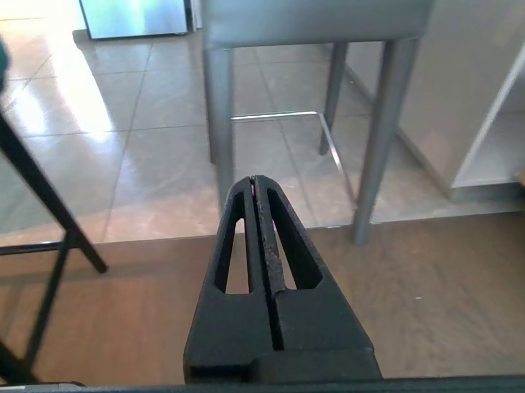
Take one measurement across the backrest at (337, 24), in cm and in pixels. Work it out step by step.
Physical size ≈ 37.5 cm
Edge pixels: (203, 24), (426, 24)
Apparent size = 426 − 203 = 223 px
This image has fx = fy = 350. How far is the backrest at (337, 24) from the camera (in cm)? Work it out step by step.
Depth = focal length × physical size ÷ apparent size = 350 × 37.5 ÷ 223 = 58.9 cm
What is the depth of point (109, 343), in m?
0.774
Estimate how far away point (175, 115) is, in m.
1.497
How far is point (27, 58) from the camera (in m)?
2.073
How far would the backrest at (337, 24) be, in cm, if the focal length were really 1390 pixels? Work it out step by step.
Depth = focal length × physical size ÷ apparent size = 1390 × 37.5 ÷ 223 = 233.7 cm
